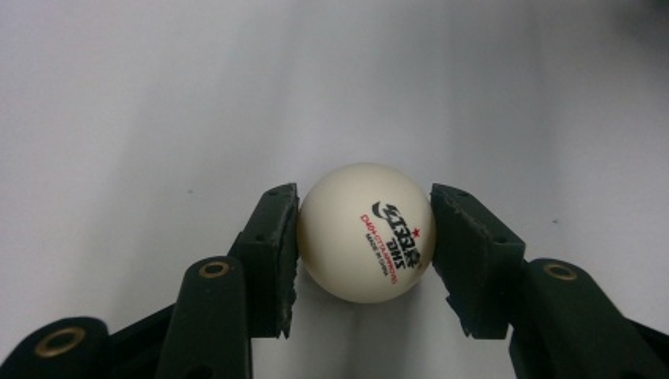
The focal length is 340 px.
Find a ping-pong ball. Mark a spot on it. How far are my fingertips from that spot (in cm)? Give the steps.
Where the fingertips would meet: pixel (365, 209), depth ≈ 11.2 cm
Ping-pong ball: pixel (365, 221), depth ≈ 7.2 cm
Forward = object depth − fingertip depth = 7.2 − 11.2 = -4.0 cm
Right of the fingertips ≈ -0.4 cm
Down from the fingertips ≈ 0.0 cm
Straight-line distance = √(forward² + right² + down²) = √((-4.0)² + (-0.4)² + 0.0²) = 4.0 cm
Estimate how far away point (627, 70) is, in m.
0.15
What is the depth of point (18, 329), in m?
0.11
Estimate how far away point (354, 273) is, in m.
0.07
